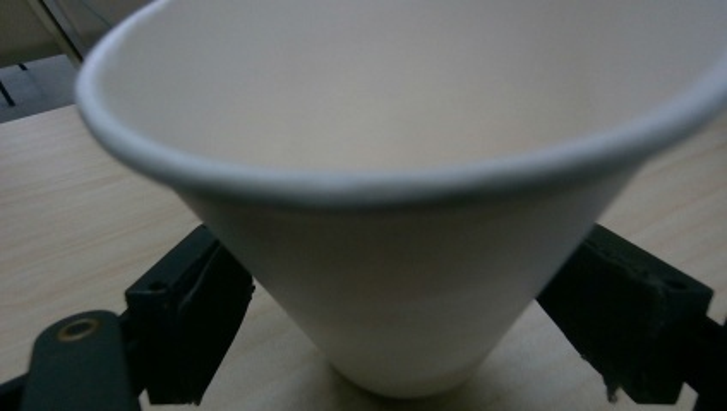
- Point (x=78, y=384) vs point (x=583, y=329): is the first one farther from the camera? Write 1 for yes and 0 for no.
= 0
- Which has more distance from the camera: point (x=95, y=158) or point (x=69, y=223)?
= point (x=95, y=158)
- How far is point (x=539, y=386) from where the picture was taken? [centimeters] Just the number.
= 11.7
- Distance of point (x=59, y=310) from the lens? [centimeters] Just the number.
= 15.5
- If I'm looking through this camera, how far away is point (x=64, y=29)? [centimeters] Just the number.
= 115.8
